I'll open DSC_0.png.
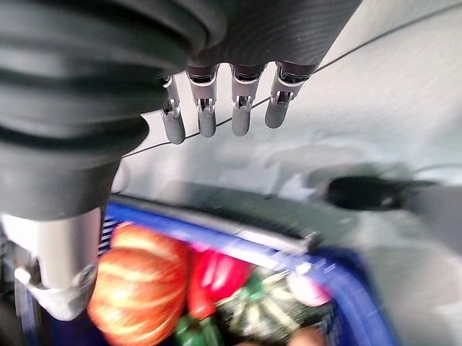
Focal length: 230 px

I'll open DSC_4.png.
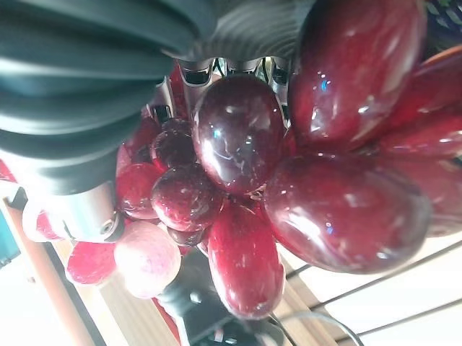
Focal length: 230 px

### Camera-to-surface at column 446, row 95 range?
0.059 m

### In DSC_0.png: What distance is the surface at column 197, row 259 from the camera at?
0.375 m

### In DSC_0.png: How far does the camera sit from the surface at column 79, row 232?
0.068 m

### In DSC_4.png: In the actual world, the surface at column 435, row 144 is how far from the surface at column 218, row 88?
0.064 m

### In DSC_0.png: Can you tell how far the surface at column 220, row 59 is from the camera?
0.086 m

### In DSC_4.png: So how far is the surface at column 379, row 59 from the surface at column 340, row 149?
0.025 m

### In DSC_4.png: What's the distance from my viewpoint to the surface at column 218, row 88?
0.076 m

